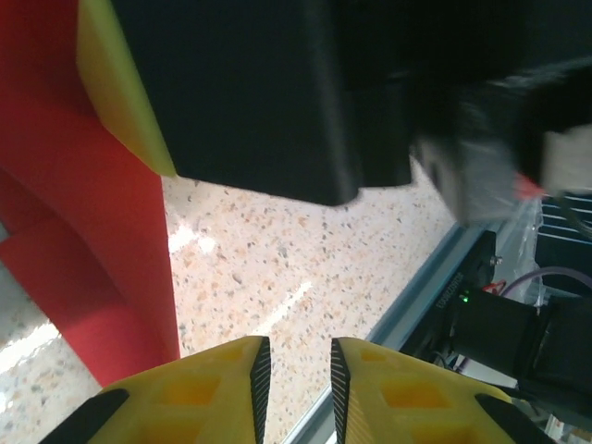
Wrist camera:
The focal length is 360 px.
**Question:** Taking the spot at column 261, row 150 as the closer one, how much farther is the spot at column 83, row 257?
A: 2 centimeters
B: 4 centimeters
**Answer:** B

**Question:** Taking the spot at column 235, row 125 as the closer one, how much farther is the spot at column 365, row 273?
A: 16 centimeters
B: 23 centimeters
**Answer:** A

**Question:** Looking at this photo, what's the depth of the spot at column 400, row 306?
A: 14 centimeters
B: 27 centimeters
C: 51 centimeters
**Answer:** B

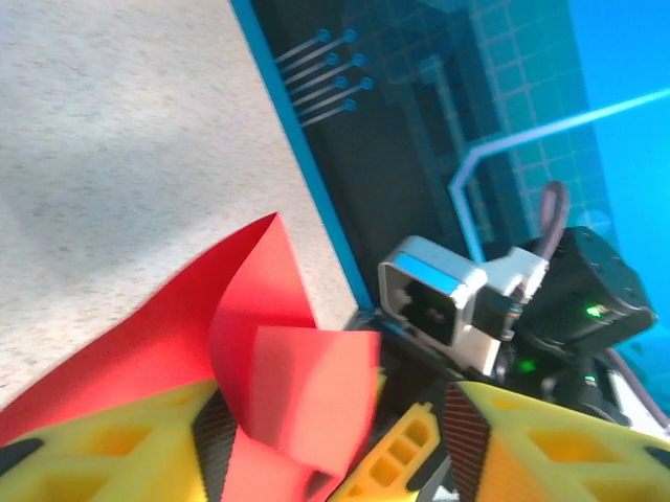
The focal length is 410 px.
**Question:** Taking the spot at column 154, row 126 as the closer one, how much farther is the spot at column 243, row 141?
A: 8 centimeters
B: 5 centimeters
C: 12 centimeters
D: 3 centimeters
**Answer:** C

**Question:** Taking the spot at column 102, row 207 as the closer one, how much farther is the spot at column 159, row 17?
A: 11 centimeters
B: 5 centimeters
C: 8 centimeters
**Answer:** A

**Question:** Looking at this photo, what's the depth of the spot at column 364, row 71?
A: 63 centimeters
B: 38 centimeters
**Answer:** A

